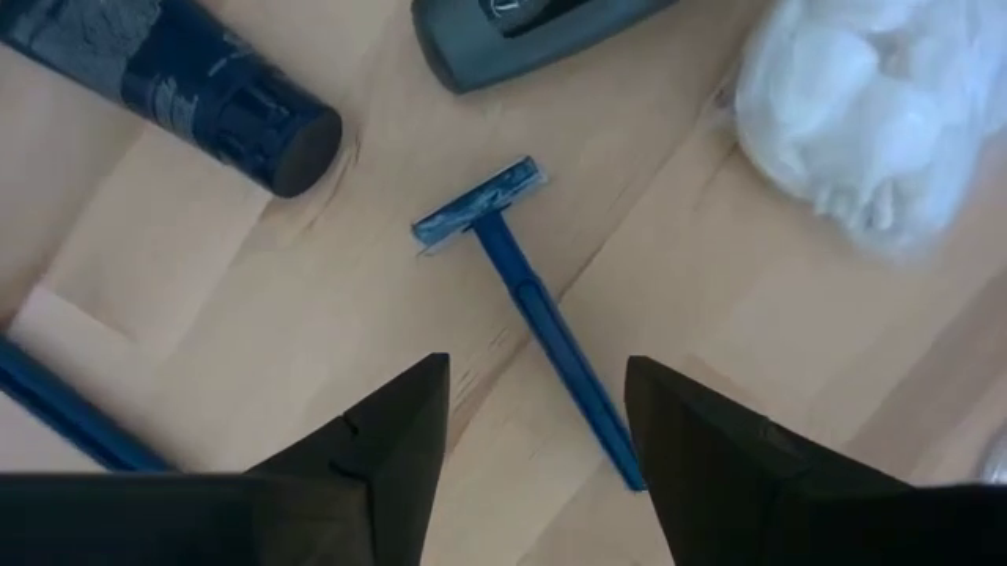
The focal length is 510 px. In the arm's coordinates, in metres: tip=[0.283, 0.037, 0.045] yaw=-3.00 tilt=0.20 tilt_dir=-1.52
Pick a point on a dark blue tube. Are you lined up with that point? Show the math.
Dark blue tube: pixel (148, 49)
Going straight down, the gripper lands at: (532, 327)
Error right in the picture ≈ -0.101 m
Error up in the picture ≈ 0.074 m
Picture right, in the arm's axes = (cos(yaw), sin(yaw)) = (cos(-3.00), sin(-3.00)) = (-0.990, -0.141)
Picture up, in the arm's axes = (-sin(yaw), cos(yaw)) = (0.141, -0.990)
Move = error right × picture right + error up × picture up = -0.101 × (-0.990, -0.141) + 0.074 × (0.141, -0.990) = (0.110, -0.059) m
Goal = tip + move = (0.283, 0.037) + (0.110, -0.059) = (0.393, -0.022) m
Distance to move = √(0.110² + (-0.059)²) = 0.125 m
Lined up (within 0.02 m)? 0.125 ≥ 0.02, so no
